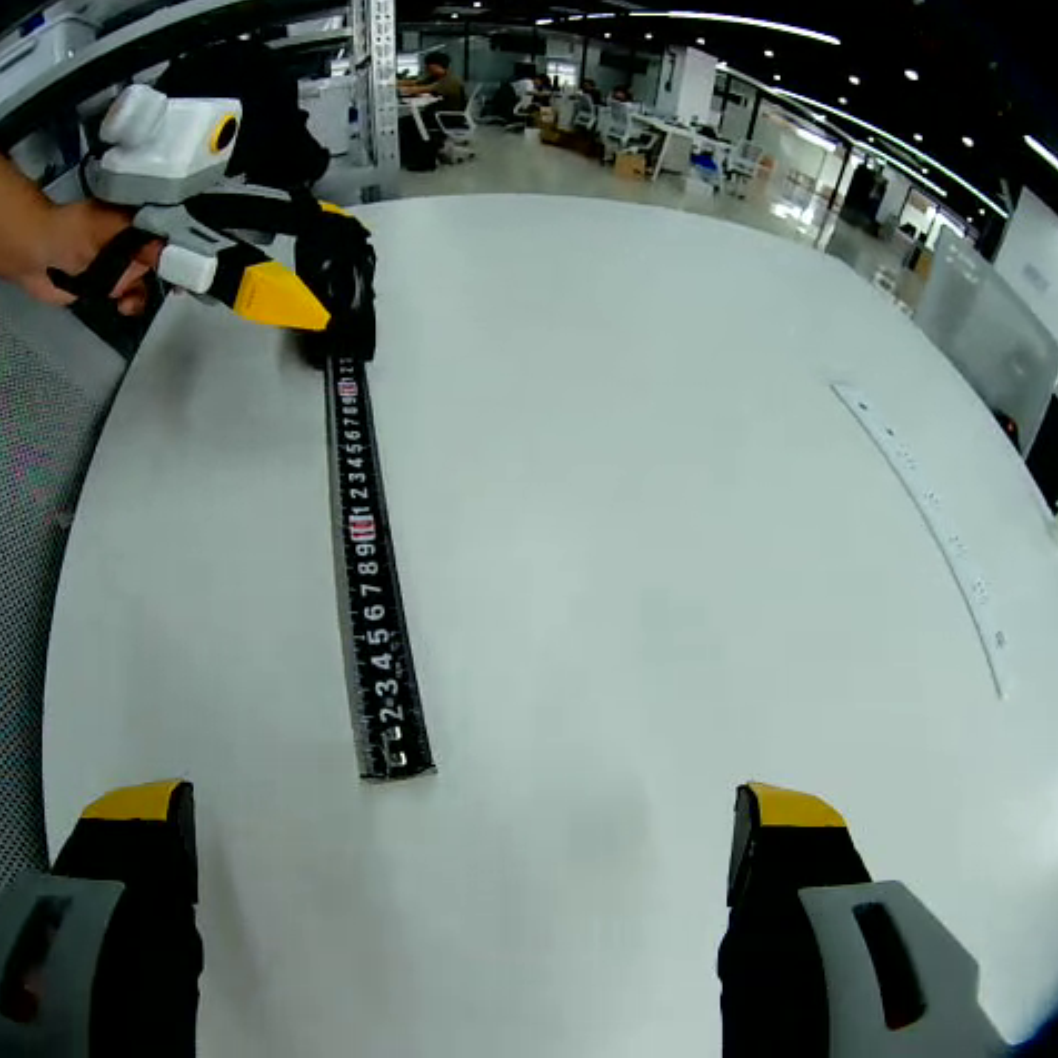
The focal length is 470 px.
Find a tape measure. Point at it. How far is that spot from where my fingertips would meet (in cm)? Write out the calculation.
Where the fingertips would meet: pixel (481, 770), depth ≈ 12.5 cm
Tape measure: pixel (387, 723), depth ≈ 15.2 cm
Forward = object depth − fingertip depth = 15.2 − 12.5 = 2.7 cm
Right of the fingertips ≈ -3.1 cm
Down from the fingertips ≈ -0.5 cm
Total distance = √(forward² + right² + down²) = √(2.7² + (-3.1)² + (-0.5)²) = 4.1 cm
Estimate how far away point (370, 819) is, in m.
0.146
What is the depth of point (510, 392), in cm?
24.8
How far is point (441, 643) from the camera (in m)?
0.179
